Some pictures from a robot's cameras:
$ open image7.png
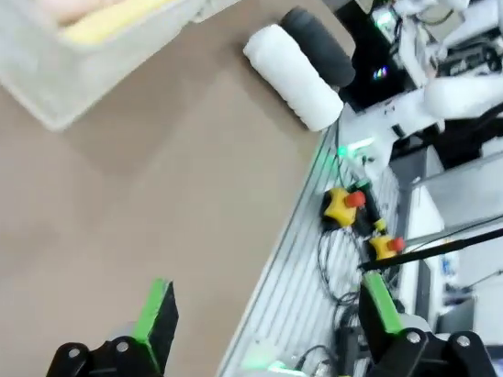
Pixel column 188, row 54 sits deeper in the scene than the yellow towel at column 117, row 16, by 157 mm.
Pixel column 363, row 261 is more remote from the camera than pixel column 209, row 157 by 445 mm.
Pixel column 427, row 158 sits 2563 mm from the camera.
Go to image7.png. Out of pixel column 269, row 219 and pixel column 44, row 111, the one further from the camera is pixel column 269, row 219.
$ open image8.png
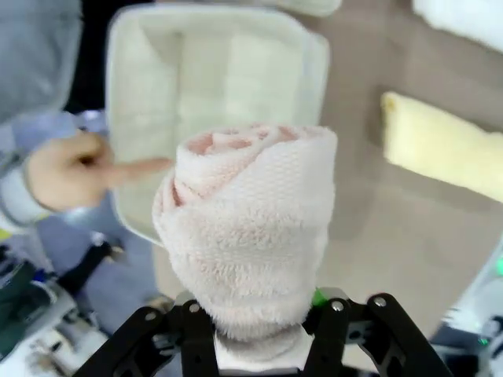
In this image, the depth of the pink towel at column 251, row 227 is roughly 91 mm.
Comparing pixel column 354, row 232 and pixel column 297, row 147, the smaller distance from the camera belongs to pixel column 297, row 147.
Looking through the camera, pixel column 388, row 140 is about 289 mm away.
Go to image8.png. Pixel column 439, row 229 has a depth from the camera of 346 mm.
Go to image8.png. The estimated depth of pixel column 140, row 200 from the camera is 378 mm.
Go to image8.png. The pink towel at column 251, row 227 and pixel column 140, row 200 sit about 326 mm from each other.
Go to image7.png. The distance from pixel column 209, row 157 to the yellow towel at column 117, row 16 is 223 mm.
